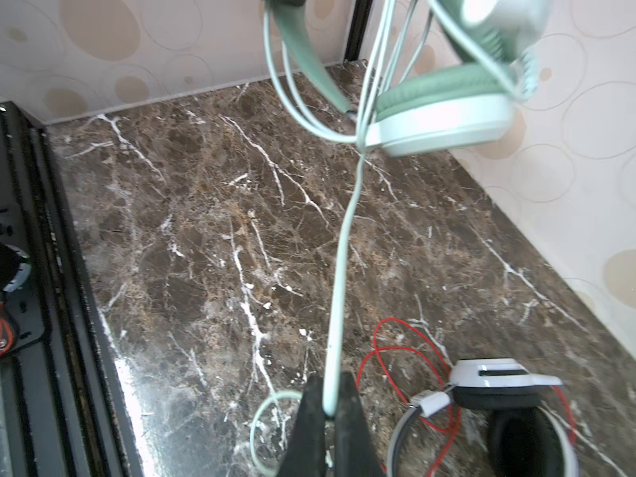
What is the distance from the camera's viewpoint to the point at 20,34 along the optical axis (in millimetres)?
427

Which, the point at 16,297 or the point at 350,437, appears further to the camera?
the point at 16,297

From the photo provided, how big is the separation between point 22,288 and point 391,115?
0.469 metres

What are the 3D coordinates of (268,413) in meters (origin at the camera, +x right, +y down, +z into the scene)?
(-0.061, 0.204, 0.338)

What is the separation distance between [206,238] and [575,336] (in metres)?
0.647

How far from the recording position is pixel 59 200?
42.0 centimetres

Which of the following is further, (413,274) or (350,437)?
(413,274)

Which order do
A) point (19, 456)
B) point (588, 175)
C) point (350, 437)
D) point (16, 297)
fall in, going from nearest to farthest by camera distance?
point (350, 437) → point (19, 456) → point (16, 297) → point (588, 175)

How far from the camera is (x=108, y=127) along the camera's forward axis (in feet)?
1.613

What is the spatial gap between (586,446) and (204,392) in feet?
1.785

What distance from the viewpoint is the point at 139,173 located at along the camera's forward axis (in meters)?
0.460

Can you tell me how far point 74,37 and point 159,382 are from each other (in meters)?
0.533

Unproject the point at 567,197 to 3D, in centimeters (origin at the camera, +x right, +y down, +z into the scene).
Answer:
(44.6, -6.9, 45.6)

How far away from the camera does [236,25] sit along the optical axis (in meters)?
0.565

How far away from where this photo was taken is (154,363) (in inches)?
13.58

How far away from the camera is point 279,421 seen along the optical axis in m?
0.336

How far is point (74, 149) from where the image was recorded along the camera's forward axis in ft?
1.511

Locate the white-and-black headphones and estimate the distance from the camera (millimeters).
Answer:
(502, 383), 303 millimeters
